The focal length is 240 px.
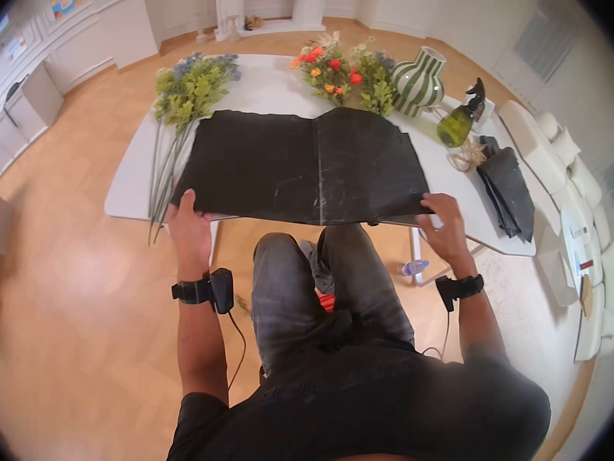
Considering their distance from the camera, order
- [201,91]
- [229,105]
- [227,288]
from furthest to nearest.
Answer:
[229,105] > [201,91] > [227,288]

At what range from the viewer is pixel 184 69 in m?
0.462

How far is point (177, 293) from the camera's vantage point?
31.4cm

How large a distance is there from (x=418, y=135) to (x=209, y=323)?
63.6cm

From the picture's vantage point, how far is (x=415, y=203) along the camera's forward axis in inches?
17.03

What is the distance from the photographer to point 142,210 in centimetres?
37.6

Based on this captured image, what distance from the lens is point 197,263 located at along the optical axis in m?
0.327

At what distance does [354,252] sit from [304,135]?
0.913ft

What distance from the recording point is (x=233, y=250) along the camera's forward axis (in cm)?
110.8

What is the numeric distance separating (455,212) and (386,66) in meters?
0.436

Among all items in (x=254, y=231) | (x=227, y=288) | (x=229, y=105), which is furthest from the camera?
(x=254, y=231)

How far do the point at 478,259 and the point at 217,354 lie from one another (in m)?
1.597

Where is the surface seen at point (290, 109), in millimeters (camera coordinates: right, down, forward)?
(-36, -283, 501)

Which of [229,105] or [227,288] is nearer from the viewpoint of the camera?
[227,288]

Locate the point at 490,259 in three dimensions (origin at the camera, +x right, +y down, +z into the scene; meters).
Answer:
(1.332, 0.205, 1.318)

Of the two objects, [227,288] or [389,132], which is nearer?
[227,288]

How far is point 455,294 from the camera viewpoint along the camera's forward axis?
1.225 feet

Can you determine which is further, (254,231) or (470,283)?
(254,231)

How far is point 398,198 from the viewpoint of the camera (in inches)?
16.72

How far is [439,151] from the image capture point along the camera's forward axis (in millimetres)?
537

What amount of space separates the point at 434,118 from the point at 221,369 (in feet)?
2.674

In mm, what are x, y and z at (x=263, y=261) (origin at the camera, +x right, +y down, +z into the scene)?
(-99, 71, 529)

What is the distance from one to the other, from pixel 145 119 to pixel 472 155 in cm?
88.4
